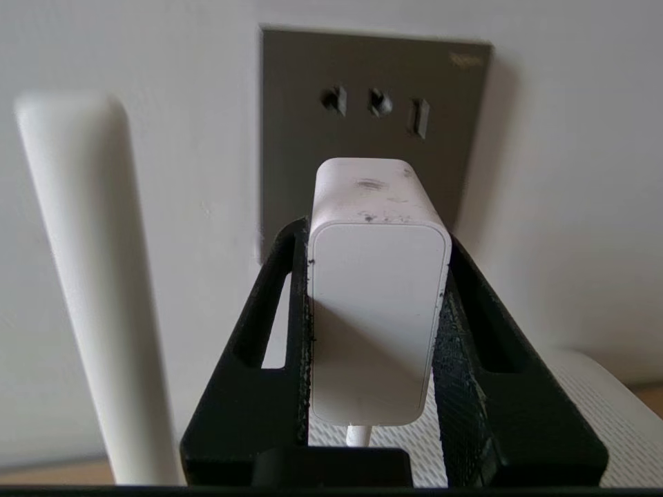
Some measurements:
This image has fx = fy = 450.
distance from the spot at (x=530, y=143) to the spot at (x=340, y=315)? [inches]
5
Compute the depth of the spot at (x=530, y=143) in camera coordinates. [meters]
0.19
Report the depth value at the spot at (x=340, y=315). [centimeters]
10
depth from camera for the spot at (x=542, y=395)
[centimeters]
8
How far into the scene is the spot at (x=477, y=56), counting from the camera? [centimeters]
16
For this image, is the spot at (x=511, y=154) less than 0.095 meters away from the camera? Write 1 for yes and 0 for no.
0
